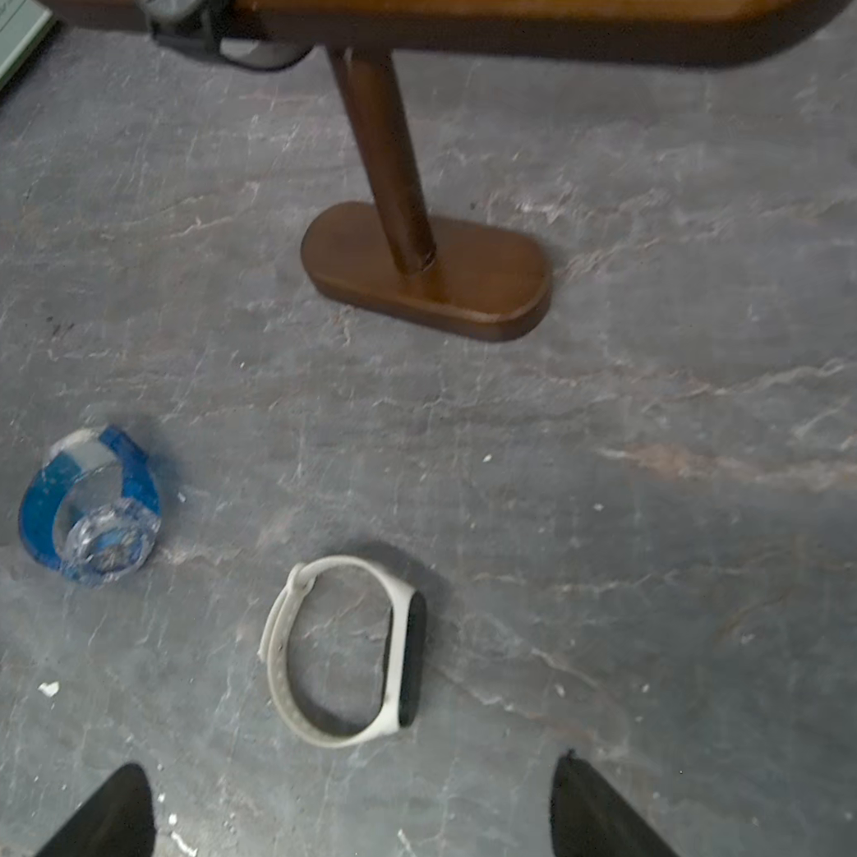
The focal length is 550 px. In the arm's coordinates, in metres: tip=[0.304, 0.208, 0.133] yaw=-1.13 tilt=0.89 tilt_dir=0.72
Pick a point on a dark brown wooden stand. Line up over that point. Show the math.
Dark brown wooden stand: pixel (449, 274)
Spot straight below the gripper: (464, 747)
Offset right in the picture ~ 0.009 m (as if seen from straight overhead; perspective puts the point's pixel left of the landing spot)
Offset up in the picture ~ 0.183 m
Picture right, in the arm's axes = (cos(yaw), sin(yaw)) = (cos(-1.13), sin(-1.13)) = (0.427, -0.904)
Picture up, in the arm's axes = (-sin(yaw), cos(yaw)) = (0.904, 0.427)
Move = offset right * picture right + offset up * picture up = 0.009 * (0.427, -0.904) + 0.183 * (0.904, 0.427) = (0.169, 0.070) m
Target = tip + move = (0.304, 0.208) + (0.169, 0.070) = (0.473, 0.278) m
Distance to move = sqrt(0.169**2 + 0.070**2) = 0.183 m
Lined up before the move (within 0.02 m)? 0.183 >= 0.02, so no
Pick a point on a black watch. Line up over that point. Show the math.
Black watch: pixel (181, 25)
Spot straight below the gripper: (464, 747)
Offset right in the picture ~ -0.044 m
Offset up in the picture ~ 0.177 m
Picture right, in the arm's axes = (cos(yaw), sin(yaw)) = (cos(-1.13), sin(-1.13)) = (0.427, -0.904)
Picture up, in the arm's axes = (-sin(yaw), cos(yaw)) = (0.904, 0.427)
Move = offset right * picture right + offset up * picture up = -0.044 * (0.427, -0.904) + 0.177 * (0.904, 0.427) = (0.141, 0.115) m
Target = tip + move = (0.304, 0.208) + (0.141, 0.115) = (0.445, 0.323) m
Distance to move = sqrt(0.141**2 + 0.115**2) = 0.182 m
Lined up before the move (within 0.02 m)? 0.182 >= 0.02, so no
